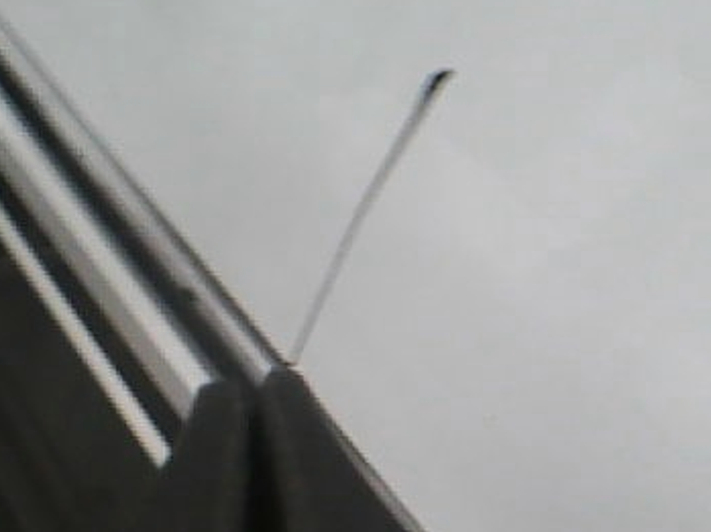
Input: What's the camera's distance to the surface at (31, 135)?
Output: About 21.9 inches
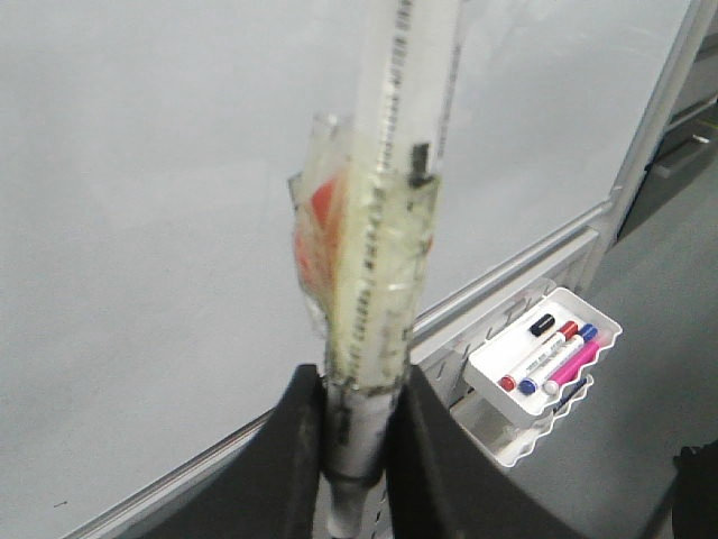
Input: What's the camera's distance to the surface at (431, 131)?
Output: About 3.3 inches
